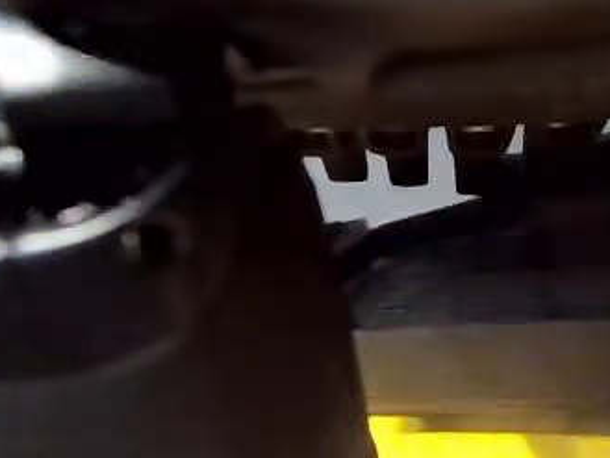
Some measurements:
Of the point at (479, 71) and the point at (536, 310), nearest the camera position is the point at (479, 71).
The estimated distance from the point at (292, 269) to the point at (447, 99) is 0.027 metres.
In this image, the depth of the point at (386, 115) is roughly 0.067 metres.
The point at (127, 343) is at a depth of 0.053 metres.
distance from the point at (536, 310) to the point at (316, 436) is roughly 0.115 metres
Relative to the camera, the point at (447, 99) sits at a depth of 0.063 metres.
The distance between the lens and the point at (316, 436) is 0.070 metres.
